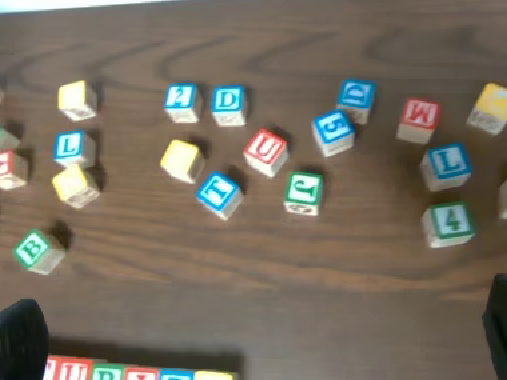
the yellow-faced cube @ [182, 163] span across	38 mm
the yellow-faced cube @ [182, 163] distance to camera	424 mm
